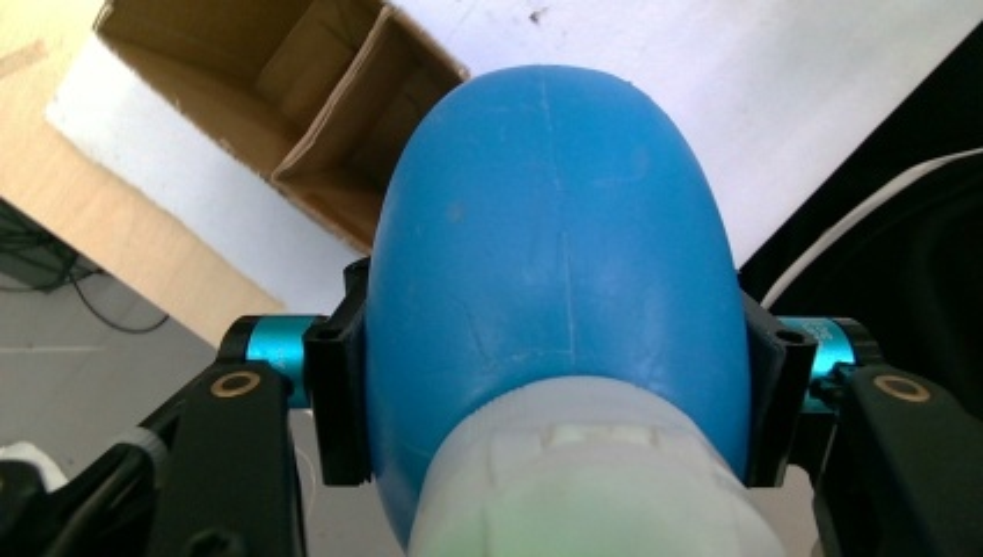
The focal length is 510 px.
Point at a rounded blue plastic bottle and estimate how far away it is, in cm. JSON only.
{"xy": [555, 265], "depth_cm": 7.5}
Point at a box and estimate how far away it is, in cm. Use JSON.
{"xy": [309, 80], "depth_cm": 38.3}
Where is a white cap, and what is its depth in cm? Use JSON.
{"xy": [578, 469], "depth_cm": 5.4}
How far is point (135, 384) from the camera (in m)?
1.271
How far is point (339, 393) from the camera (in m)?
0.082
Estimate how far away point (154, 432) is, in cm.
7.1
